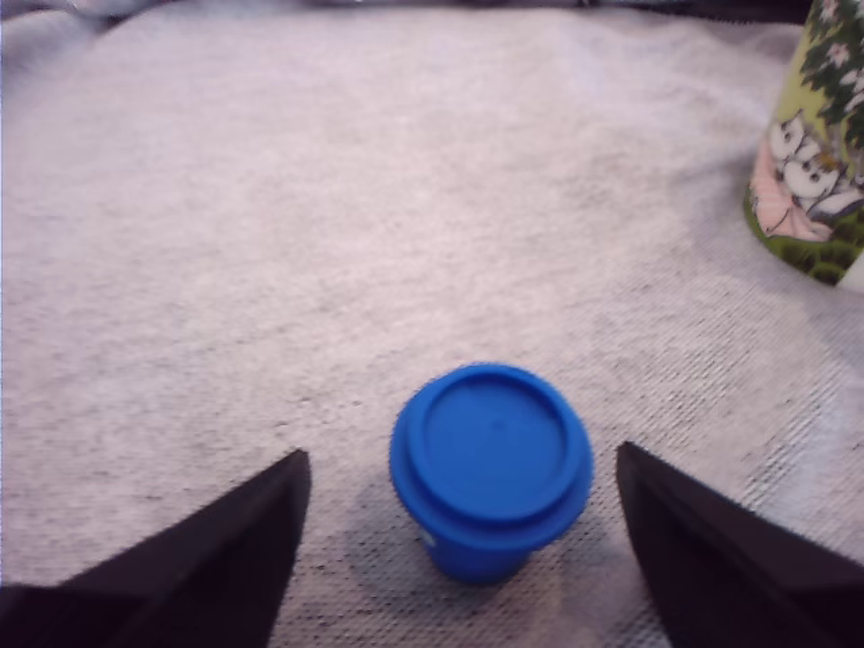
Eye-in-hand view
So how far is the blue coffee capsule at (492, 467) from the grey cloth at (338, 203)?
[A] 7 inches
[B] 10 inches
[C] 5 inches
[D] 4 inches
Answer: [C]
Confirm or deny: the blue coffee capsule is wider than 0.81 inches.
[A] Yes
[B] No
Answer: [A]
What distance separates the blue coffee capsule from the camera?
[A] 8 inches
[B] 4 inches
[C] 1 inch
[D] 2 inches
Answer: [B]
